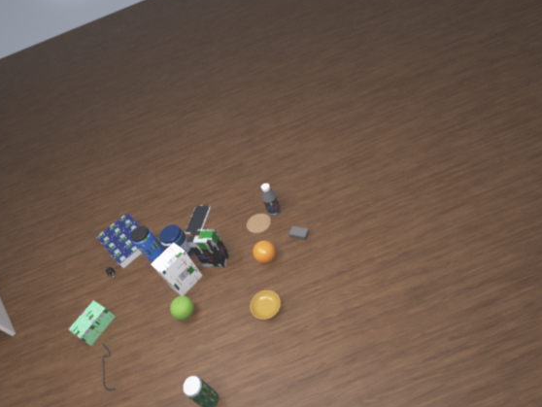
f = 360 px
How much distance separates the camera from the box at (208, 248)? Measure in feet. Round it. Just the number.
4
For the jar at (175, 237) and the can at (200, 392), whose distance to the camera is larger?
jar
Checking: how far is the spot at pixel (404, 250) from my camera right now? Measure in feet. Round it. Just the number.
4
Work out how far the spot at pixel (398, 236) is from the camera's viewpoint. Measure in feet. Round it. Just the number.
4
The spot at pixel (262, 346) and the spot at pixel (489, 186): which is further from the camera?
spot at pixel (489, 186)
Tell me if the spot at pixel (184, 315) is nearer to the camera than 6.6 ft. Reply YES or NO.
YES
